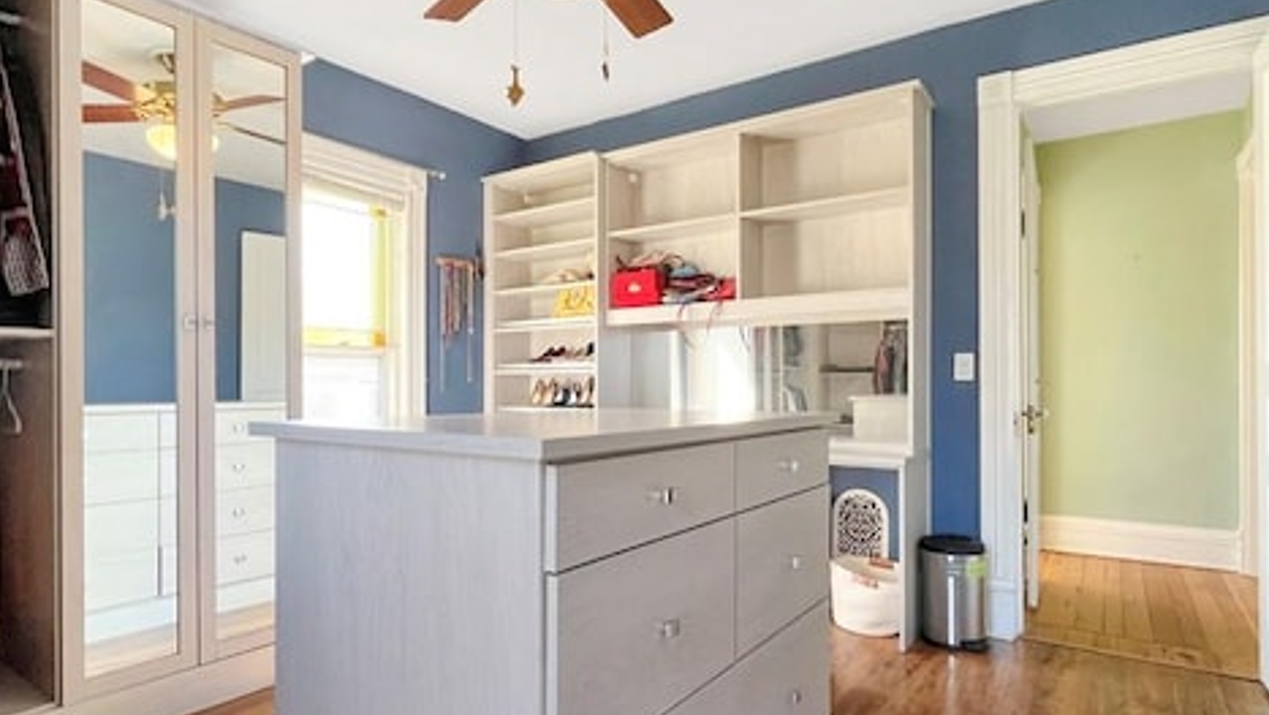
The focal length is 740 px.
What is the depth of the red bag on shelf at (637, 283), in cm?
376.0
